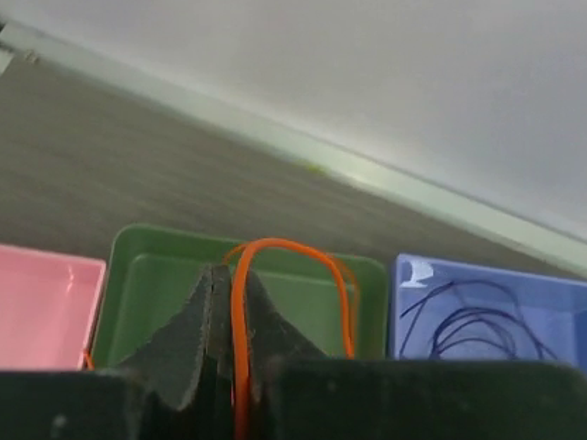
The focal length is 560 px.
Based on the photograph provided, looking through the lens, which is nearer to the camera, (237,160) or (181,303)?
(181,303)

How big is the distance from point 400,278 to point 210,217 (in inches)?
6.09

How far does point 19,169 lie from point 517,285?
37.7 cm

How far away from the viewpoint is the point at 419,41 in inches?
13.66

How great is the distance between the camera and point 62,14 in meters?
0.446

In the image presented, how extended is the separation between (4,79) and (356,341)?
13.96 inches

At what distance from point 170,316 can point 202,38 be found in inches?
8.25

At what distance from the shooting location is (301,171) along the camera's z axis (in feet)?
1.484

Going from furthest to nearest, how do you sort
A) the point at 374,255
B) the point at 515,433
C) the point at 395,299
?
1. the point at 374,255
2. the point at 395,299
3. the point at 515,433

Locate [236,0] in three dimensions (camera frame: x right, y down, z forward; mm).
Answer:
(-38, -146, 366)

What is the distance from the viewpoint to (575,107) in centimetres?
35.5

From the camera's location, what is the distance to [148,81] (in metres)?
0.474

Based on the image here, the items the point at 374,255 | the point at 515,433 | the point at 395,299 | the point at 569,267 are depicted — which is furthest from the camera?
the point at 569,267

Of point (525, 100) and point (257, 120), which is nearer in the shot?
point (525, 100)

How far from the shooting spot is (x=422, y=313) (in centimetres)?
42.0

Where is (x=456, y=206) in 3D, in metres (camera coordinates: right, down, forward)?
(0.135, -0.011, 0.478)

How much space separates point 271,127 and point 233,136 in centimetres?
3.4

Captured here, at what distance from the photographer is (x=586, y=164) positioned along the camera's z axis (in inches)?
15.73

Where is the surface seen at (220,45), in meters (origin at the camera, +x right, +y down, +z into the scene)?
(-0.055, -0.132, 0.415)

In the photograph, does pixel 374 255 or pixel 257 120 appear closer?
pixel 374 255

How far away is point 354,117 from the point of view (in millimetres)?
441

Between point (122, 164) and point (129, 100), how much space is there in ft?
0.192

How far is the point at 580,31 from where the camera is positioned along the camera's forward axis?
0.304 m
